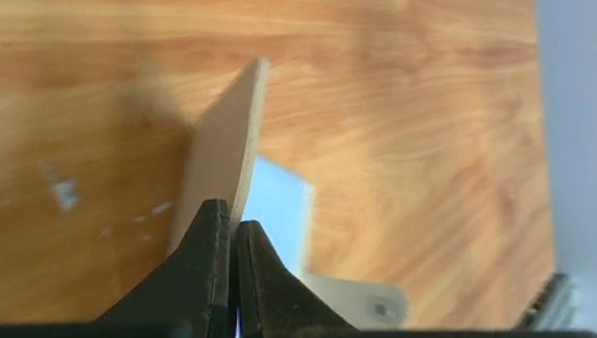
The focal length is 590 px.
Query: Which is nearer to the camera, would you say: the spot at (218, 233) or the spot at (43, 106)?
Result: the spot at (218, 233)
Query: Quick one: depth of the spot at (244, 26)?
Result: 10.0in
Query: How far is the spot at (223, 155) from where the picture was taken?
Result: 6.4in
